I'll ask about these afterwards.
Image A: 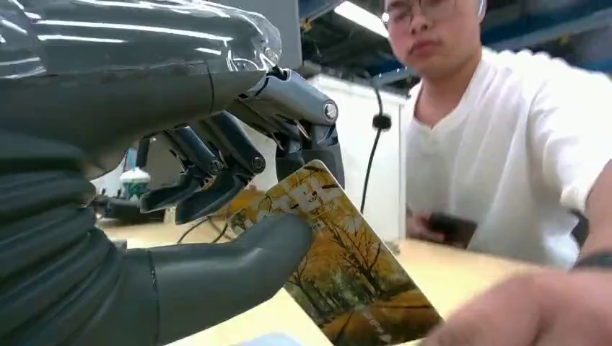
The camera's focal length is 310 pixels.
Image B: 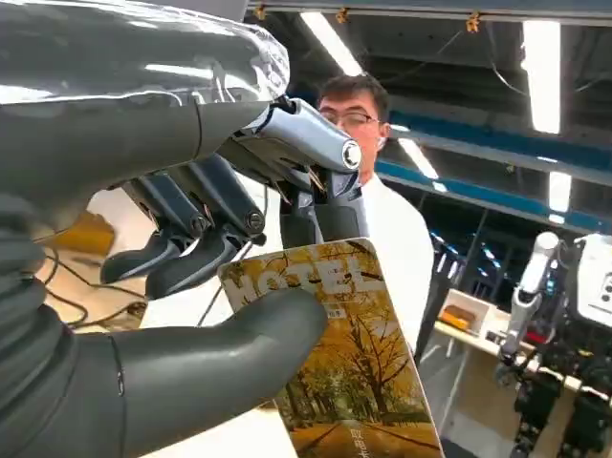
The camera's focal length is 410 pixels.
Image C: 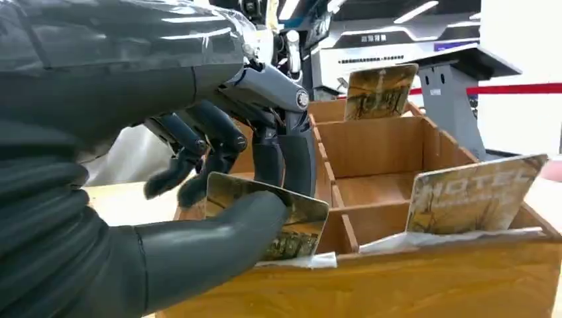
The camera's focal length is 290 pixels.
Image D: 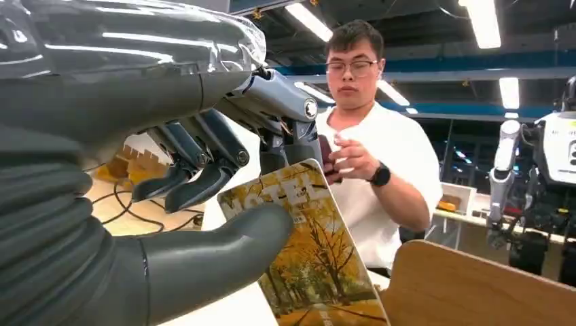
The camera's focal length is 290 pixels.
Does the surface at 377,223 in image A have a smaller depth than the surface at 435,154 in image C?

no

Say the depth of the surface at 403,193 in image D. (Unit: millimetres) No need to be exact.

620

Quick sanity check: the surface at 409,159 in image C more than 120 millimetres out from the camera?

yes

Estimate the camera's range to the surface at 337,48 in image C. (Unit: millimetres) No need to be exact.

6031

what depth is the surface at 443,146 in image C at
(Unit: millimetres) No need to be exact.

228

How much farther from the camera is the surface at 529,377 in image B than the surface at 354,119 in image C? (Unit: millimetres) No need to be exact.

1515

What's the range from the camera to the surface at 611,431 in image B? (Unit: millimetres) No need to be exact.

1590

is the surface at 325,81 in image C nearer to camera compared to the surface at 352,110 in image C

no

